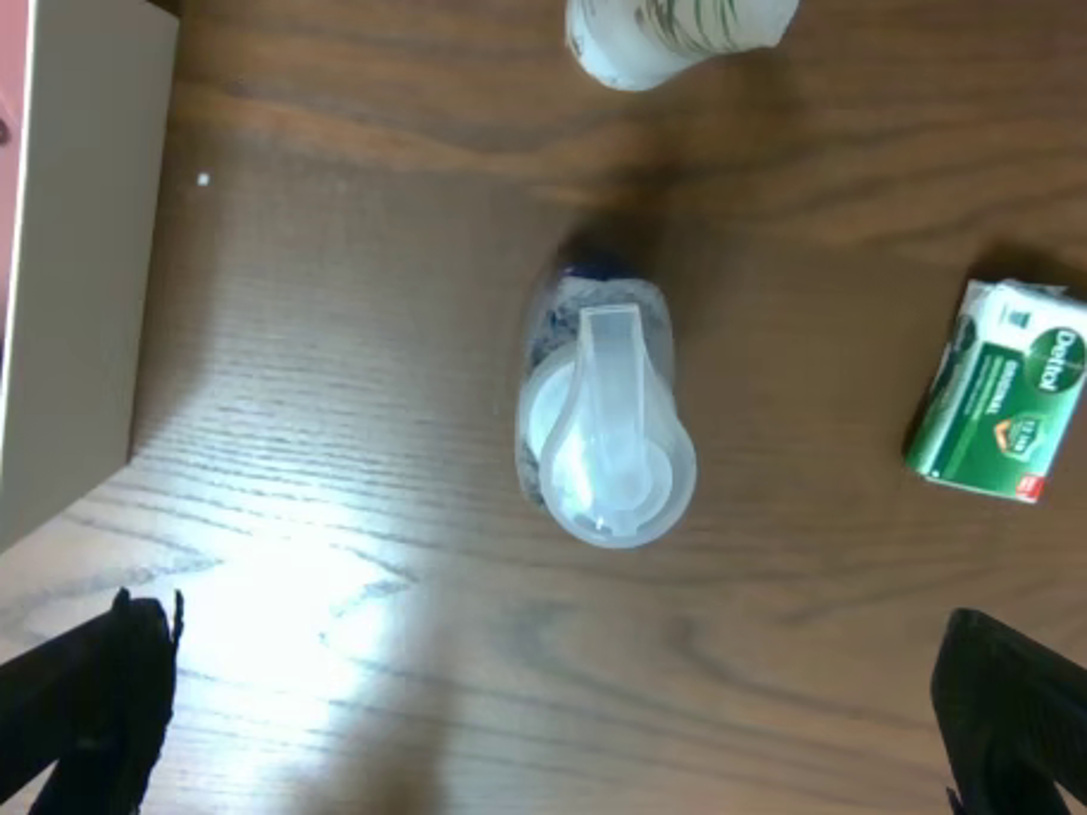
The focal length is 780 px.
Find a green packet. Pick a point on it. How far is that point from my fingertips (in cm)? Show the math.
Where the fingertips would meet: pixel (549, 666), depth ≈ 9.5 cm
Green packet: pixel (1026, 346), depth ≈ 31.2 cm
Forward = object depth − fingertip depth = 31.2 − 9.5 = 21.7 cm
Right of the fingertips ≈ 19.3 cm
Down from the fingertips ≈ -4.9 cm
Distance = √(forward² + right² + down²) = √(21.7² + 19.3² + (-4.9)²) = 29.5 cm
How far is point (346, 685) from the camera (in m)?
0.368
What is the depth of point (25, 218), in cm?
22.6
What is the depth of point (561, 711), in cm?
37.6
